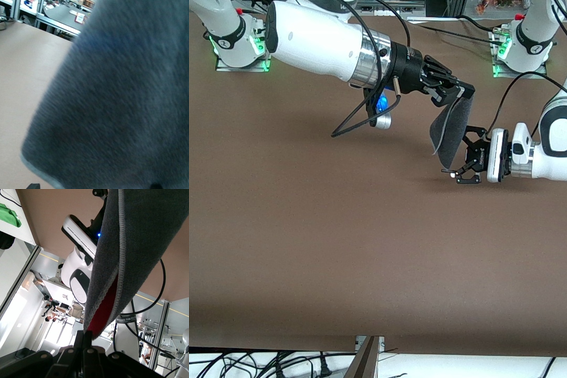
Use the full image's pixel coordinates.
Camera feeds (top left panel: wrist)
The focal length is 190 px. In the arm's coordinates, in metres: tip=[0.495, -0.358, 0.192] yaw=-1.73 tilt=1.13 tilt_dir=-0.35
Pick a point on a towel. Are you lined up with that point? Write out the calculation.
Towel: pixel (146, 94)
Where the gripper would land if lowered vertically: (96, 188)
Error right in the picture ≈ -0.001 m
Error up in the picture ≈ -0.001 m
Picture right, in the arm's axes = (cos(yaw), sin(yaw)) = (cos(-1.73), sin(-1.73)) = (-0.159, -0.987)
Picture up, in the arm's axes = (-sin(yaw), cos(yaw)) = (0.987, -0.159)
Move = error right · picture right + error up · picture up = -0.001 · (-0.159, -0.987) + (-0.001) · (0.987, -0.159) = (-0.001, 0.001) m
New position = tip + move = (0.495, -0.358) + (-0.001, 0.001) = (0.494, -0.357) m
Length of the move = √((-0.001)² + 0.001²) = 0.001 m
Lined up (within 0.02 m)? 0.001 < 0.02, so yes
